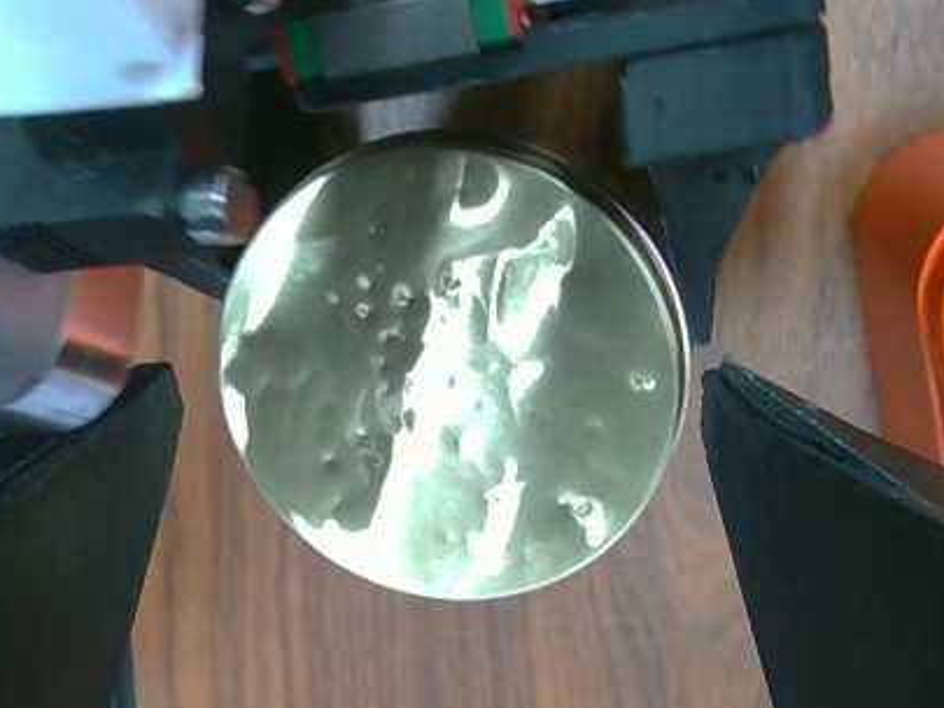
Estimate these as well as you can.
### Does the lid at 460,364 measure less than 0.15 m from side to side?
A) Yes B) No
A

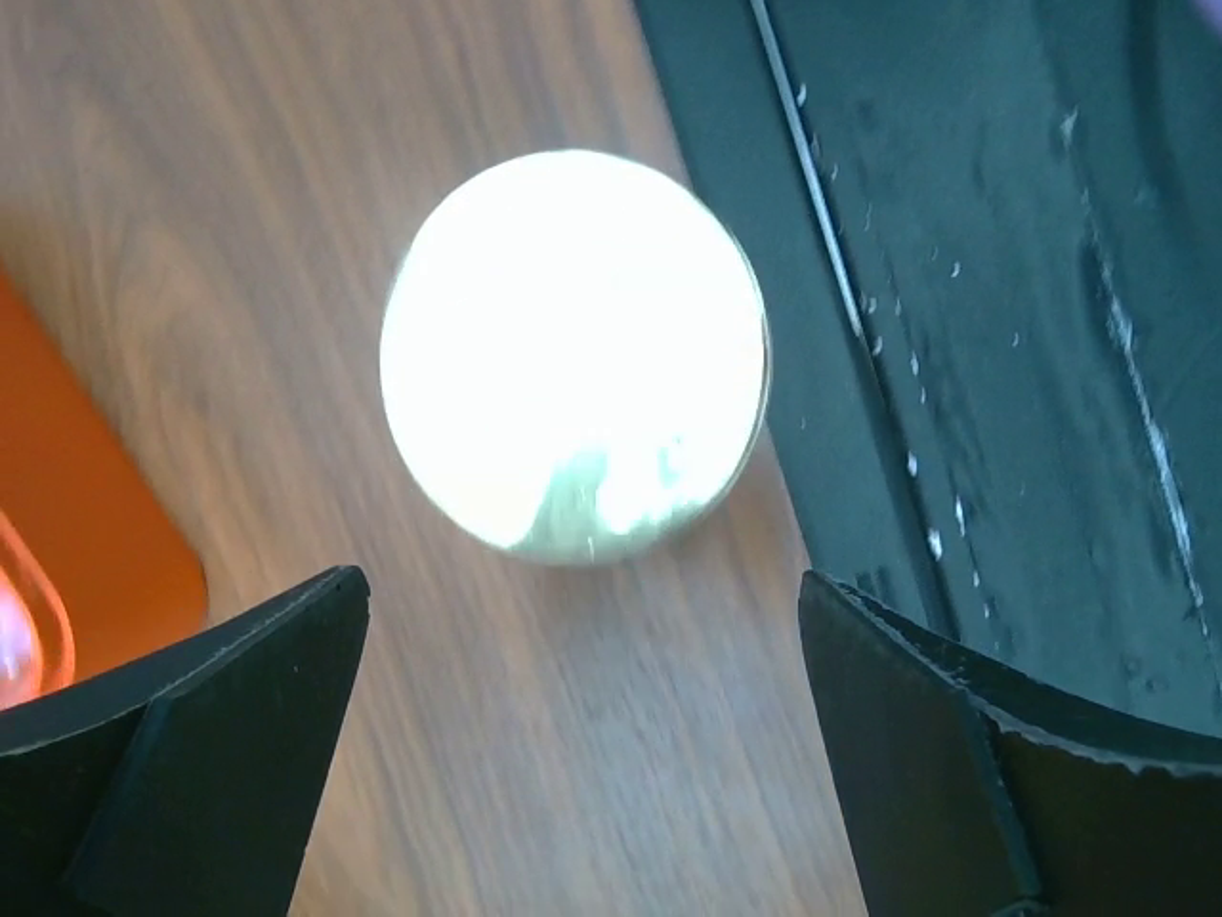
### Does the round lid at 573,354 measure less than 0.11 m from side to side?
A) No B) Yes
B

